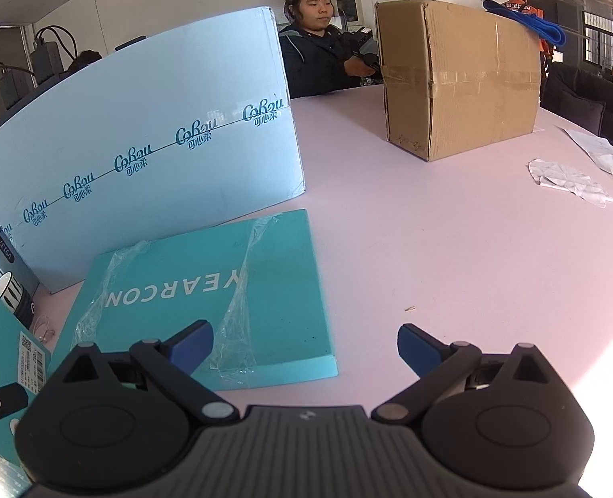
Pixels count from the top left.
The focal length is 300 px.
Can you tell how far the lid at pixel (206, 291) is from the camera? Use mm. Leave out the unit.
269

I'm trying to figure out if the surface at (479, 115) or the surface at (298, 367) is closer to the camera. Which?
surface at (298, 367)

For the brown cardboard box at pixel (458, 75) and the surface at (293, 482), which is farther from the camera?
brown cardboard box at pixel (458, 75)

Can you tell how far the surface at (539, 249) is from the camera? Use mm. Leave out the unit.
279

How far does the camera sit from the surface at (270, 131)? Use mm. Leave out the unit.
352

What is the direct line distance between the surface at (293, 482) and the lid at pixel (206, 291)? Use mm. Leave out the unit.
250

